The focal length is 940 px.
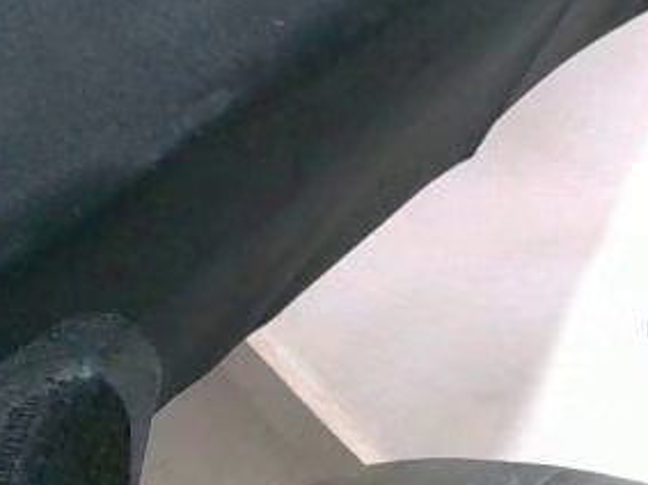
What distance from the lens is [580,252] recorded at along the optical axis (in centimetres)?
57.0

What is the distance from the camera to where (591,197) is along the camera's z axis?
0.54 metres

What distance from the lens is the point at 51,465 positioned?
0.245 feet

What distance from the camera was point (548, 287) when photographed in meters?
0.60

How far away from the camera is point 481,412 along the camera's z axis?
731 mm

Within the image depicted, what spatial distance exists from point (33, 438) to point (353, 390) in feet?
2.51

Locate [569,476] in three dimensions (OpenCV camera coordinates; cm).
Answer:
(9.6, 9.1, 36.1)

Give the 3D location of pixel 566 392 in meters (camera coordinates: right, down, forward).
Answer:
(0.170, 0.105, 0.649)

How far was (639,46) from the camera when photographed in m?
0.47

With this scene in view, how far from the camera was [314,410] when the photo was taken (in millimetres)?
863

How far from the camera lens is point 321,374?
850 mm

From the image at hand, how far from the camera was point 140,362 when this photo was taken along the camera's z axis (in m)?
0.10

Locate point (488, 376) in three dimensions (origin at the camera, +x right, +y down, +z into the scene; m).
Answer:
(0.125, 0.101, 0.698)
